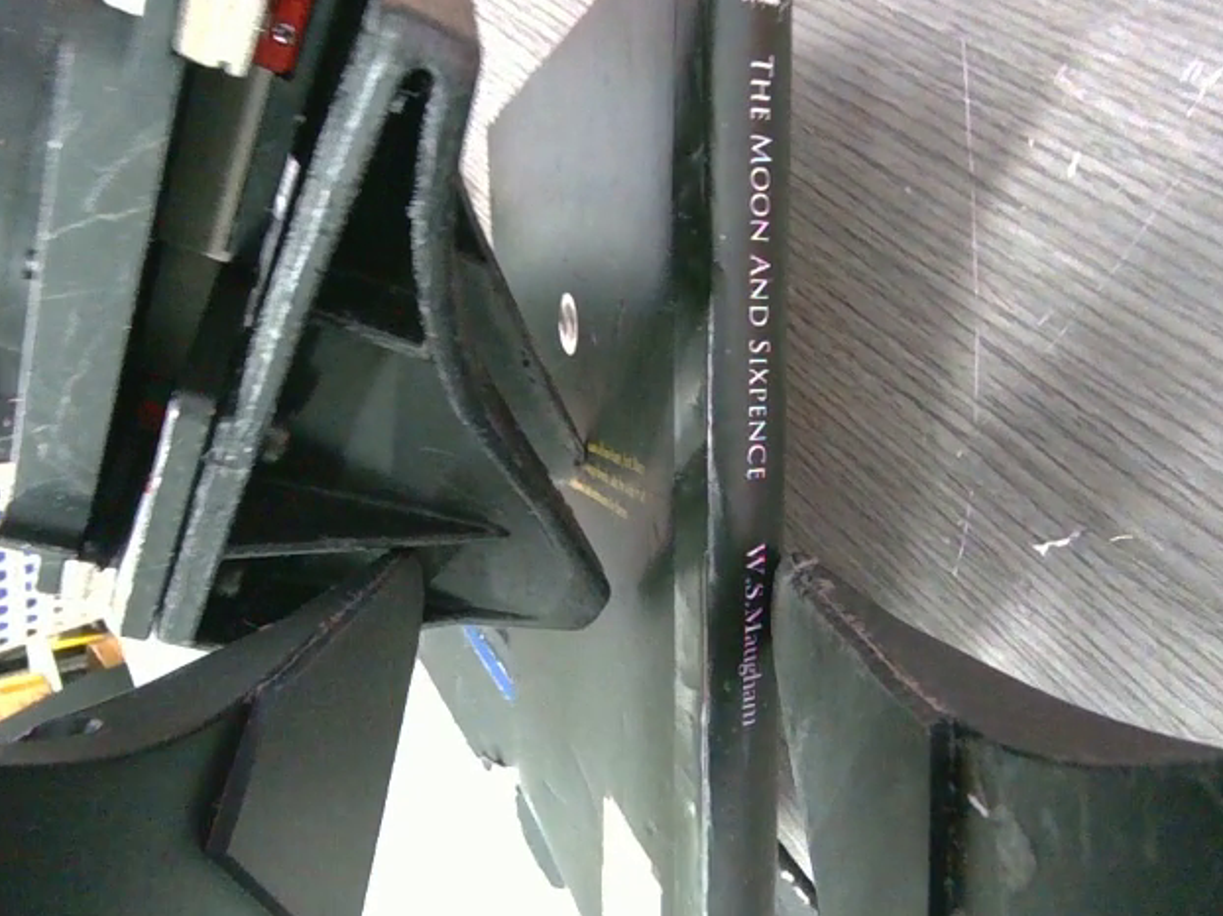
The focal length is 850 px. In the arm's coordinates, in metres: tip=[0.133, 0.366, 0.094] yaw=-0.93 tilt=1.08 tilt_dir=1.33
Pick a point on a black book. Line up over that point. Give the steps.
Black book: at (626, 280)
Where the gripper would land: (656, 555)
Offset right in the image ≈ -0.010 m
Offset up in the image ≈ 0.051 m
Image right, in the arm's axes = (cos(yaw), sin(yaw)) = (cos(-0.93), sin(-0.93)) = (0.598, -0.802)
Image up, in the arm's axes = (-sin(yaw), cos(yaw)) = (0.802, 0.598)
Move = offset right · image right + offset up · image up = -0.010 · (0.598, -0.802) + 0.051 · (0.802, 0.598) = (0.035, 0.039) m
New position = tip + move = (0.133, 0.366) + (0.035, 0.039) = (0.168, 0.405) m
Distance to move = √(0.035² + 0.039²) = 0.052 m
Already lined up (within 0.02 m)? 0.052 ≥ 0.02, so no
